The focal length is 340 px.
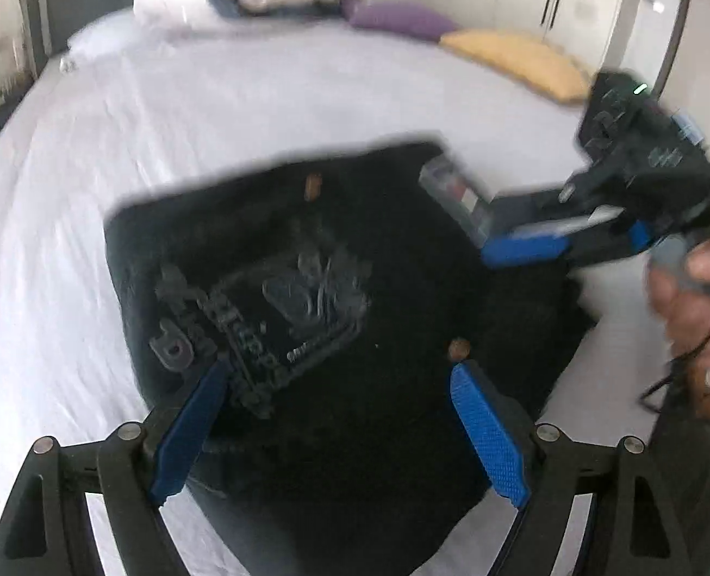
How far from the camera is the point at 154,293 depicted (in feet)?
0.463

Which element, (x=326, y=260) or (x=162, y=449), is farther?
(x=326, y=260)

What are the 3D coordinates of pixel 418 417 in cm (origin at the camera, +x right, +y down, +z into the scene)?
(2.8, 5.7, 13.8)

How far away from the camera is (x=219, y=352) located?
138 mm

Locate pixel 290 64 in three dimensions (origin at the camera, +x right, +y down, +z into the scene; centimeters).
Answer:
(-10.4, -37.1, 46.2)

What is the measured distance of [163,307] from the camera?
14.0 cm

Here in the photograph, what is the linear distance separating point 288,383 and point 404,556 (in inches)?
3.56

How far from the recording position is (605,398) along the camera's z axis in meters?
0.166

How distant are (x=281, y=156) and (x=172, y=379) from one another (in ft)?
0.688

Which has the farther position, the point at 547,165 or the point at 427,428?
the point at 547,165

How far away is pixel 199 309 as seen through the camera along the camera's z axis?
14.5 cm

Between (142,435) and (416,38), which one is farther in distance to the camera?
(416,38)

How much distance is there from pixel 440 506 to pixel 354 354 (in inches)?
3.15

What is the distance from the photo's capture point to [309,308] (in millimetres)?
161

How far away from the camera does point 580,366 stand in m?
0.181

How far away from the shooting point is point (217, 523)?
0.344 feet

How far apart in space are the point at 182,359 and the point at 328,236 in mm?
102

